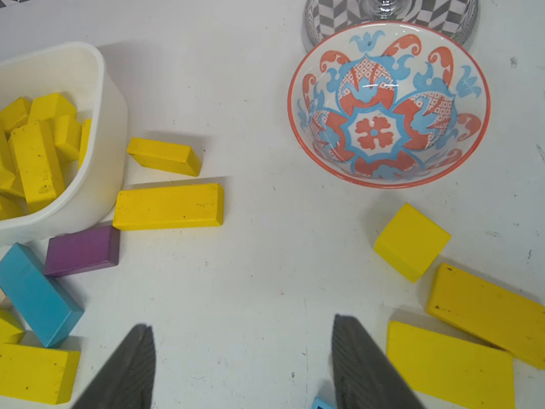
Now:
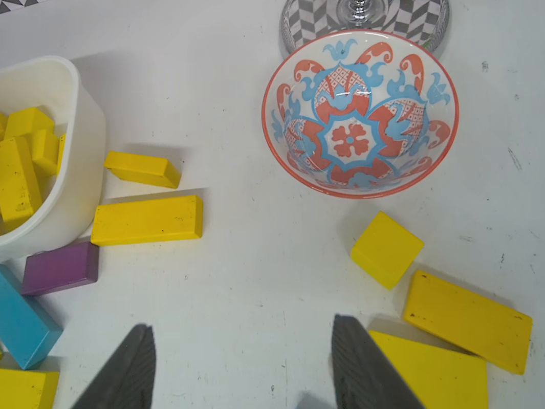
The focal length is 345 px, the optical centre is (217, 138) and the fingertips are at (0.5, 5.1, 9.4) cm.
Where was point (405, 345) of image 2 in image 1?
[428, 336]
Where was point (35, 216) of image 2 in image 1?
[59, 199]
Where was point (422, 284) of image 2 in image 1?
[447, 277]
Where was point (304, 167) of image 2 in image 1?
[328, 157]
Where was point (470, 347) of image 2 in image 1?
[496, 340]
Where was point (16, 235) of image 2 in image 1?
[39, 217]
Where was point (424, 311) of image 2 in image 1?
[449, 304]
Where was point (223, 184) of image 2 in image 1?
[245, 172]
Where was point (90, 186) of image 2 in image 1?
[113, 171]
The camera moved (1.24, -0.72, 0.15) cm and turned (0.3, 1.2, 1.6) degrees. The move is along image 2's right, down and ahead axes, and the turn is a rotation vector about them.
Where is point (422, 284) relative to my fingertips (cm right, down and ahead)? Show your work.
Same point in image 1: (447, 277)
Lens distortion: small
Without the rotation = (447, 277) rotated by (-0.3, -1.2, -1.6) degrees = (441, 271)
Shift in x = 441 - 422 = 19 px
Pixels from centre = 441 - 217 = 224 px
Depth = (focal length * move right - pixels from centre * move ahead) / shift = (345 * 1.24 - 224 * 0.15) / 19 = (427.8 - 33.6) / 19 = 394.2 / 19 = 20.7 cm
Right of the camera ≈ 12.3 cm
Down from the camera ≈ 8.2 cm
From the fingertips = (right, down, depth) - fingertips = (12.3, 8.2, 20.7) - (0.5, 5.1, 9.4) = (11.8, 3.1, 11.3) cm
Is that point where the fingertips would close? no
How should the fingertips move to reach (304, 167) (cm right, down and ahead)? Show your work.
Same point in image 1: (328, 157)
Lens distortion: small
Without the rotation = (328, 157) rotated by (-0.3, -1.2, -1.6) degrees = (321, 156)
Shift in x = 321 - 304 = 17 px
Pixels from centre = 321 - 217 = 104 px
Depth = (focal length * move right - pixels from centre * move ahead) / shift = (345 * 1.24 - 104 * 0.15) / 17 = (427.8 - 15.6) / 17 = 412.2 / 17 = 24.2 cm
Right of the camera = (x - centre x) * depth / focal length = (304 - 217) * 24.2 / 345 = 6.1 cm
Down from the camera = (y - centre y) * depth / focal length = (167 - 138) * 24.2 / 345 = 2.0 cm
From the fingertips = (right, down, depth) - fingertips = (6.1, 2.0, 24.2) - (0.5, 5.1, 9.4) = (5.6, -3.1, 14.8) cm
Is that point where the fingertips would close? no
